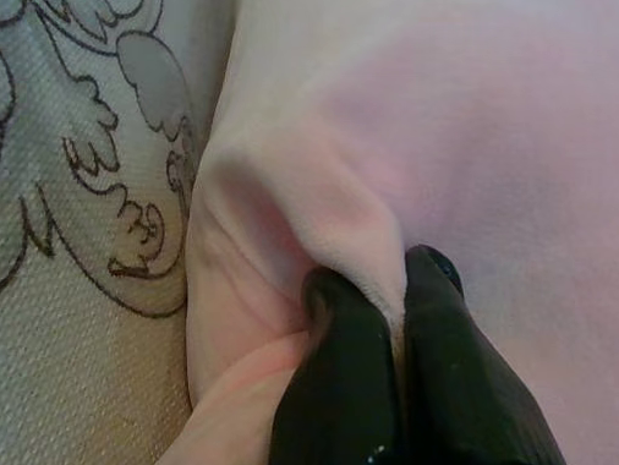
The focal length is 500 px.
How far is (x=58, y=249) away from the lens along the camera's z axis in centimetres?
12.1

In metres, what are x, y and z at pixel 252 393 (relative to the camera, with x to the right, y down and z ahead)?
(-0.010, 0.029, 0.090)

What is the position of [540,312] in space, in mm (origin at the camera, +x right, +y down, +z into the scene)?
(49, 17, 101)

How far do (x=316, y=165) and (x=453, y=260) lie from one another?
3.7 centimetres

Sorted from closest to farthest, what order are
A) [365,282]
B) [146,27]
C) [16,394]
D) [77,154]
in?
[365,282]
[16,394]
[77,154]
[146,27]

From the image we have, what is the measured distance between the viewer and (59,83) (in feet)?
0.410

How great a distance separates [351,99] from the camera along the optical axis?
0.106 meters

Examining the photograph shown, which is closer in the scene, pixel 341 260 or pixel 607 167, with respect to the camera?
pixel 341 260

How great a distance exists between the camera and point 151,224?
0.464 ft

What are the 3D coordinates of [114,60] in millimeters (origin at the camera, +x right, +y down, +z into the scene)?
(-54, -48, 142)

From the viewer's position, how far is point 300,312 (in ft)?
0.347

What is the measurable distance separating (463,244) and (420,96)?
0.034 meters

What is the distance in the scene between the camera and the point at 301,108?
11.0cm

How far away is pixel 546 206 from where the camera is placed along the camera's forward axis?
0.105 metres

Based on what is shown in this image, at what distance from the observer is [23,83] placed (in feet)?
0.387

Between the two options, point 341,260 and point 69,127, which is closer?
point 341,260

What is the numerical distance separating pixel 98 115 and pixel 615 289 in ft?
0.433

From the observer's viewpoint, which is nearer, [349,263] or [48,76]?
[349,263]

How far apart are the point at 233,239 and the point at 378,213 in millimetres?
41

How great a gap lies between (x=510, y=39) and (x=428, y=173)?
1.67 inches

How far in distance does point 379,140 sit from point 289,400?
59 millimetres

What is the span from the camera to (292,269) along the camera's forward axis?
0.104 meters

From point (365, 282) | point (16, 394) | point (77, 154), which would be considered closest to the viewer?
point (365, 282)
